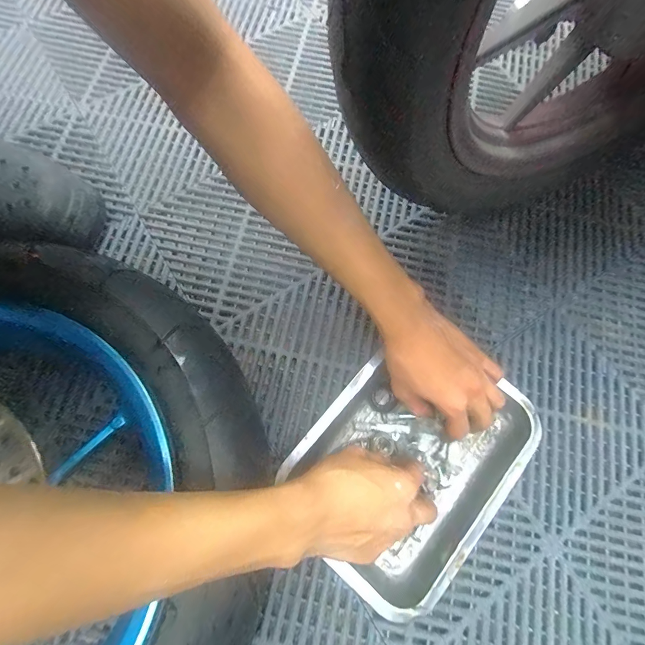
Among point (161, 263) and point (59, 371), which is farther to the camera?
point (161, 263)

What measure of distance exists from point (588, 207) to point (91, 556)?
64.5 cm

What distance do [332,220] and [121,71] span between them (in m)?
0.499

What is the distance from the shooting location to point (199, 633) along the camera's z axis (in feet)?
0.831

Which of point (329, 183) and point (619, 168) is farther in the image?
point (619, 168)

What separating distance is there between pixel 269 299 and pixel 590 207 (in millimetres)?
461

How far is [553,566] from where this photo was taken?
379 mm

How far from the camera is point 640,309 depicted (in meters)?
0.466

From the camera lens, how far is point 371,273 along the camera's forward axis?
30.5 cm

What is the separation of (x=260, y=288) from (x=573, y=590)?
1.543 feet

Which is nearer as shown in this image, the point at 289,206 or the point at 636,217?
the point at 289,206

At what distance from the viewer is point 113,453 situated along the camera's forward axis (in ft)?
1.057

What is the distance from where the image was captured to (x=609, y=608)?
14.53 inches

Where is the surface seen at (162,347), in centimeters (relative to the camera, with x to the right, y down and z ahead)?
(-13.7, 2.1, 30.9)

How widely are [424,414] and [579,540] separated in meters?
0.218

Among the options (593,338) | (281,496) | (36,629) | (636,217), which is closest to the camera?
(36,629)

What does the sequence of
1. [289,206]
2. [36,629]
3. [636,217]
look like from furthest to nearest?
[636,217], [289,206], [36,629]

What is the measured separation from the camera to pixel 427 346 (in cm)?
33.0

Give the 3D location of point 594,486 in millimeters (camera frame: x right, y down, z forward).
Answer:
(302, 183, 402)

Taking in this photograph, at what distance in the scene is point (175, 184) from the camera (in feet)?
1.629

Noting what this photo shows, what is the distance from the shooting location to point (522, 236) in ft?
1.601

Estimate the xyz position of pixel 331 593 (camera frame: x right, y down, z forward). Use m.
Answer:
(0.009, 0.274, 0.365)

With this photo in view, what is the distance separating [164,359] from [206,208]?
0.833 feet
